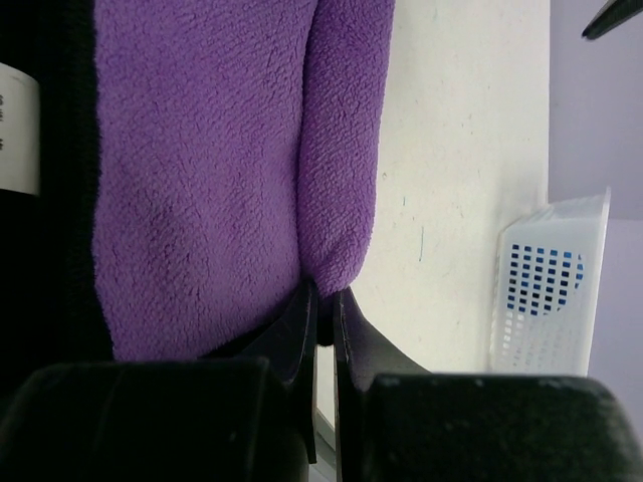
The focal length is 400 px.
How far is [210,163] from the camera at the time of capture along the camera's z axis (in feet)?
0.347

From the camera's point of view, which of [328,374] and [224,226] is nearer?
[224,226]

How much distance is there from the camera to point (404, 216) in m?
0.247

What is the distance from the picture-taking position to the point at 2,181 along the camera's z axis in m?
0.073

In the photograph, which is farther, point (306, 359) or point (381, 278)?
point (381, 278)

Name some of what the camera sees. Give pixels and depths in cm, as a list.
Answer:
- purple towel [222, 181]: 11.0 cm

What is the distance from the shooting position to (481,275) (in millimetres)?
428

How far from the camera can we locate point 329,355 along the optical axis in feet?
0.631

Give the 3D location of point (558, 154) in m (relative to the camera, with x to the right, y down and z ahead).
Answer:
(0.448, -0.183, 0.767)

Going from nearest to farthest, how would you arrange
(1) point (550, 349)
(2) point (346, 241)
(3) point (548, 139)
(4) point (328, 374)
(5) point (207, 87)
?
(5) point (207, 87)
(2) point (346, 241)
(4) point (328, 374)
(1) point (550, 349)
(3) point (548, 139)

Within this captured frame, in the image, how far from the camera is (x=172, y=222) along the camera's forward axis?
3.81 inches

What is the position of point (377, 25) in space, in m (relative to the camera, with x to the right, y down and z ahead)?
(0.017, -0.078, 0.137)

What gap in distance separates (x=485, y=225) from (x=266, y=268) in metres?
0.345

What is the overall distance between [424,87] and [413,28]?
0.118ft

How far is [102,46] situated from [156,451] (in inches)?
3.30

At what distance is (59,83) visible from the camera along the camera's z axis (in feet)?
0.254

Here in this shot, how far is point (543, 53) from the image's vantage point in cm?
58.8

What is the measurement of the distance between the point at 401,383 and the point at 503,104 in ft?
1.513
